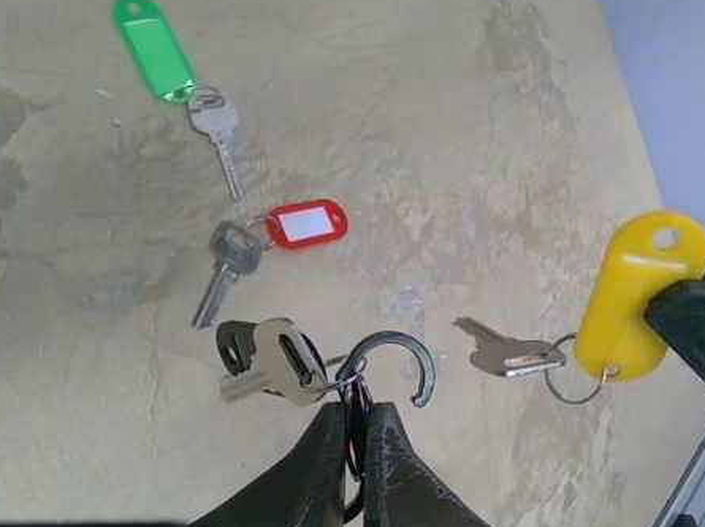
* **depth to the yellow tag located at column 640, row 293 (centimetres):** 14
* **shallower of the spot at column 119, row 279 and the counter located at column 434, row 86:** spot at column 119, row 279
* **proximity winner the spot at column 156, row 178 vs the spot at column 298, row 348:** spot at column 298, row 348
